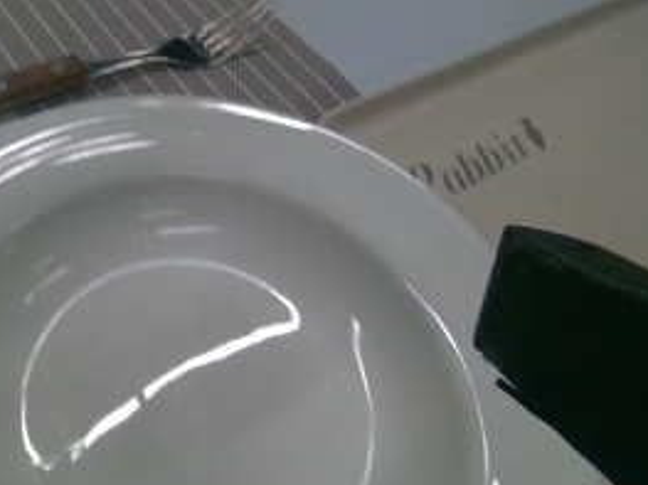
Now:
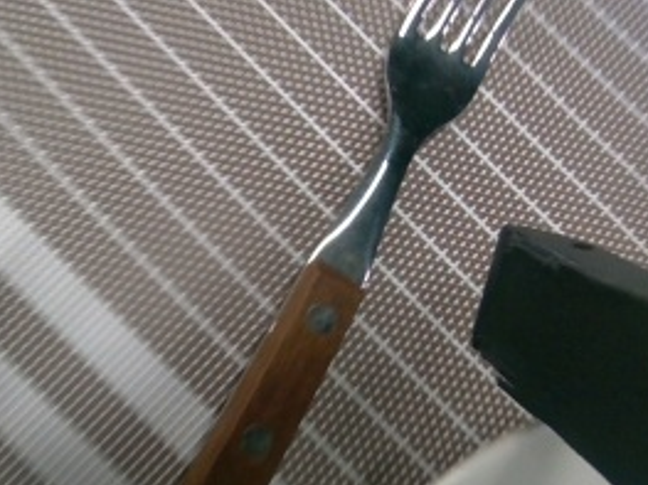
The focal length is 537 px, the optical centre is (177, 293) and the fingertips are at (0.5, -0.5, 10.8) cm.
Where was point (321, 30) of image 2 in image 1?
[143, 25]
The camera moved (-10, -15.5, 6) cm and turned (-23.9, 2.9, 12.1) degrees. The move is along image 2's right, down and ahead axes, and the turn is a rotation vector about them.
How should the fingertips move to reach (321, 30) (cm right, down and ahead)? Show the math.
Same point in image 1: (143, 25)
Lens distortion: small
Without the rotation = (143, 25) rotated by (23.9, -2.9, -12.1) degrees = (-12, -334)
Disparity in y = -334 - 30 = -364 px
Pixels from centre = -334 - 293 = -627 px
Depth = (focal length × move down - pixels from centre × move ahead) / disparity = (537 × (-15.5) - (-627) × 6) / (-364) = (-8323.5 - (-3762)) / (-364) = -4561.5 / (-364) = 12.5 cm
Right of the camera = (x - centre x) × depth / focal length = (321 - 177) × 12.5 / 537 = 3.4 cm
Down from the camera = (y - centre y) × depth / focal length = (30 - 293) × 12.5 / 537 = -6.1 cm
From the fingertips = (right, down, depth) - fingertips = (3.4, -6.1, 12.5) - (0.5, -0.5, 10.8) = (2.9, -5.6, 1.7) cm
Would closing now pinch that exact spot? no
